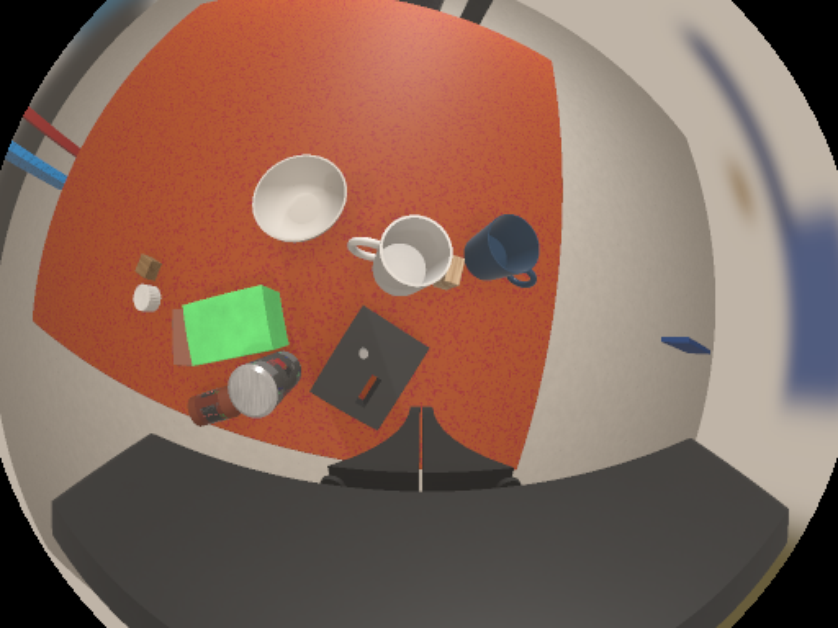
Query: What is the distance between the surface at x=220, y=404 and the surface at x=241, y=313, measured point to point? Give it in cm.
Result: 13.5 cm
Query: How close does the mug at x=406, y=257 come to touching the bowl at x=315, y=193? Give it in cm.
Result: 3.5 cm
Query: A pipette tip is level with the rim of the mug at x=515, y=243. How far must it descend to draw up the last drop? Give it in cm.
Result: 8.0 cm
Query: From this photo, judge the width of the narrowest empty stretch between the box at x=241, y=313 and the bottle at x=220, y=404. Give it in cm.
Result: 3.7 cm
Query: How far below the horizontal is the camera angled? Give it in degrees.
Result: 76 degrees
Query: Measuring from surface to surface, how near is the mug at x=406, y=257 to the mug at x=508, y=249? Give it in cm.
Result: 5.7 cm
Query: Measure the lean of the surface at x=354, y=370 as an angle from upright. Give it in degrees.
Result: 90 degrees
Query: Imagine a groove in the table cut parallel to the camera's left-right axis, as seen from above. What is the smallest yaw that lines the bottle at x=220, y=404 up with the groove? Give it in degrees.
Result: 18 degrees
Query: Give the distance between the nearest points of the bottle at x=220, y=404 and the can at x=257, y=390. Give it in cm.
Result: 2.9 cm
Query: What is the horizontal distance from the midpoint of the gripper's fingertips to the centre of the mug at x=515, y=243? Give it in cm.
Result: 22.1 cm
